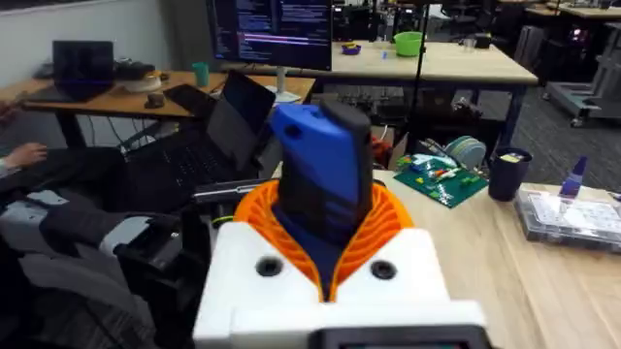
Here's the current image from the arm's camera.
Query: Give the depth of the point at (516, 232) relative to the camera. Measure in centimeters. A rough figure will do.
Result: I'd say 67 centimeters.
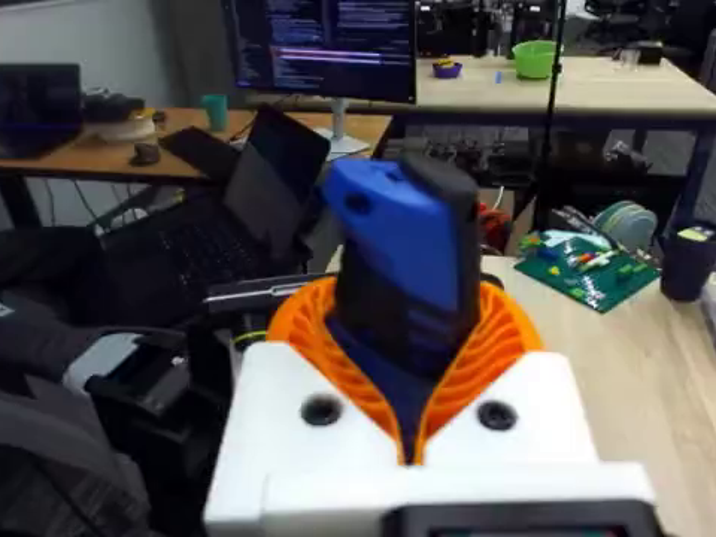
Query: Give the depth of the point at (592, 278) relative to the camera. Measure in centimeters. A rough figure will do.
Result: I'd say 77 centimeters.
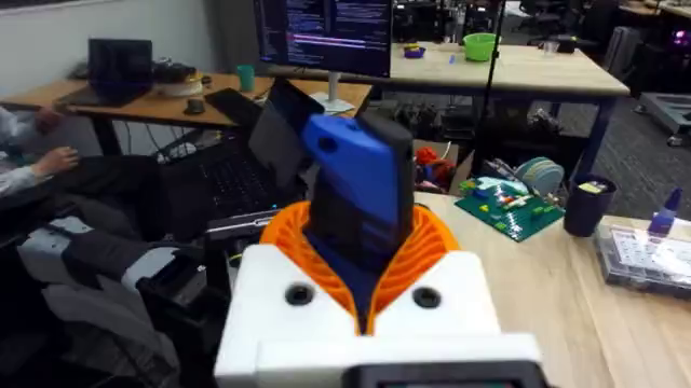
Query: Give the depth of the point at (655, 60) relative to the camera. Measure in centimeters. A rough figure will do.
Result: I'd say 390 centimeters.
